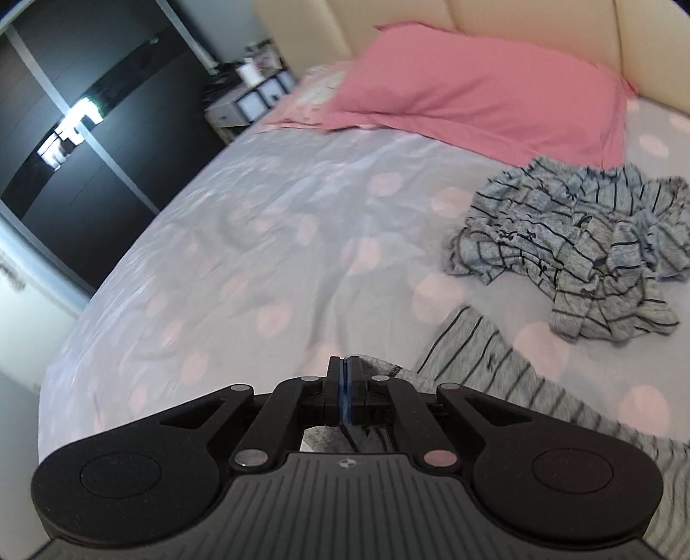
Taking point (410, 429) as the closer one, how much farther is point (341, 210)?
516 millimeters.

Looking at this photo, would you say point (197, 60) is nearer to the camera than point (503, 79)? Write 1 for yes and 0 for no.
0

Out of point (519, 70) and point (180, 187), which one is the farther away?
Point (180, 187).

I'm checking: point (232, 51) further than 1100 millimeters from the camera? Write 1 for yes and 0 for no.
1

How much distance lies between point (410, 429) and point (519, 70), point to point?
675 millimeters.

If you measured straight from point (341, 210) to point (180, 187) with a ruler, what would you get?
1796 millimeters.

